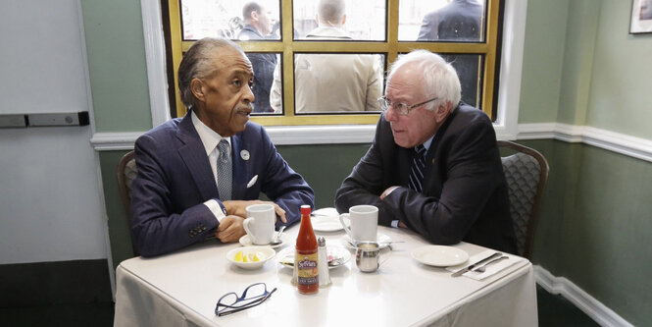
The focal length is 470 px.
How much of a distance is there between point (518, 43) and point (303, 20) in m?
1.22

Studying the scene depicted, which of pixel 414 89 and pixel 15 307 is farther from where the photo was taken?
pixel 15 307

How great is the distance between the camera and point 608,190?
2389 millimetres

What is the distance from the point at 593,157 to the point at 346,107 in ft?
4.49

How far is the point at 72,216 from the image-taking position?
2.67 meters

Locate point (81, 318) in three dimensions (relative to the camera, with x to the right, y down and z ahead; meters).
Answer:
(-1.33, 0.84, 2.54)

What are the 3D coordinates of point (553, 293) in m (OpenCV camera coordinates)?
(1.35, 0.77, 2.76)

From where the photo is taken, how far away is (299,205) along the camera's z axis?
5.70ft

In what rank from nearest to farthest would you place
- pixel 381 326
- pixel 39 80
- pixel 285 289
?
pixel 381 326
pixel 285 289
pixel 39 80

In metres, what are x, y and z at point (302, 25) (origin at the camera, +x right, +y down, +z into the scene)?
(-0.13, -0.78, 2.62)

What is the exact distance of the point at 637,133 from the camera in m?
2.19

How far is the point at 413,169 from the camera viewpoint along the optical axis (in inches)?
74.3

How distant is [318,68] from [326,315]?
1.86 metres

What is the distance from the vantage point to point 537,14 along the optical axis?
262 centimetres

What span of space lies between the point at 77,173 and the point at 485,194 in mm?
2181

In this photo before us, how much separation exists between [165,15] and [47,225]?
4.47 ft

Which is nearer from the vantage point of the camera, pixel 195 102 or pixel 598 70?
pixel 195 102

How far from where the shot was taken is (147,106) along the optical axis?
246 cm

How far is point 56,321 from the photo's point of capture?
8.25 feet

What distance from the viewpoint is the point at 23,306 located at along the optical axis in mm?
2689

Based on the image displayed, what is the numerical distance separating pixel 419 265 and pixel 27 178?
2.30 metres

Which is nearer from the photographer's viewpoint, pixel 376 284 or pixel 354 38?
pixel 376 284

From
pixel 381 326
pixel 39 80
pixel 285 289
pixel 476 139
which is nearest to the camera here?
pixel 381 326
